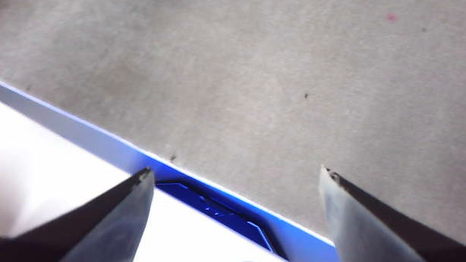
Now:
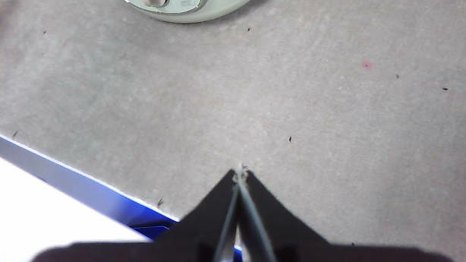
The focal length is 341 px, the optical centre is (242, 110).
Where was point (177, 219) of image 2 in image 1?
[191, 173]
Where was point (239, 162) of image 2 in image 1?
[253, 119]
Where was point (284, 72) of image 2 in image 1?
[302, 25]
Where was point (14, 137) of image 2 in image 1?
[27, 90]
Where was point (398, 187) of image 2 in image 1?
[418, 146]
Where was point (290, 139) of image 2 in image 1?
[306, 96]
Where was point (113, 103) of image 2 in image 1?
[125, 57]
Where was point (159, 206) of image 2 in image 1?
[172, 160]
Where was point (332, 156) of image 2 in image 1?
[349, 114]
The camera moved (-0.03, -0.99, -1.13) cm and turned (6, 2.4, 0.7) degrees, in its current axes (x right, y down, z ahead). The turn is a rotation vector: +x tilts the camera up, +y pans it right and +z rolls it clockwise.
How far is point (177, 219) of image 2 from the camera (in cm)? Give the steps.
Match in image 1: (191, 173)
Lens distortion: small
Corrected for the turn = (191, 173) rotated by (-6, -2.4, -0.7) degrees = (176, 212)
Disparity in y = 212 - 219 = -7 px, too small to triangulate
Depth ≈ 36.8 cm
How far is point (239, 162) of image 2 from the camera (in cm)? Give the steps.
Match in image 1: (253, 119)
Lens distortion: small
Corrected for the turn = (253, 119) rotated by (-6, -2.4, -0.7) degrees = (239, 155)
Disparity in y = 155 - 162 = -7 px, too small to triangulate
Depth ≈ 38.5 cm
